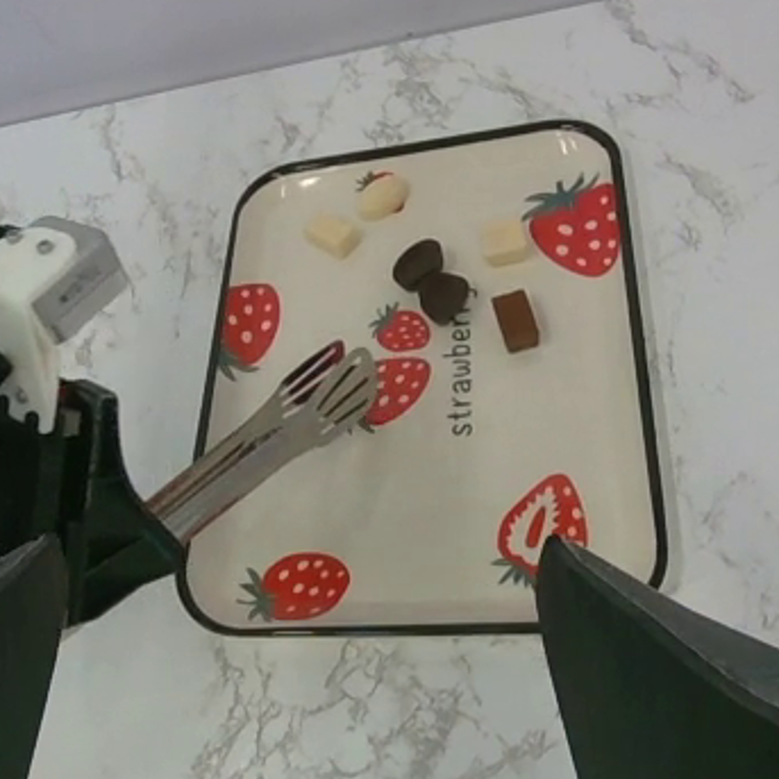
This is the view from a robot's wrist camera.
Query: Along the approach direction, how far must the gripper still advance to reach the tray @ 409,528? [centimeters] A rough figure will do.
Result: approximately 20 centimetres
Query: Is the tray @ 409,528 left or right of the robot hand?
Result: right
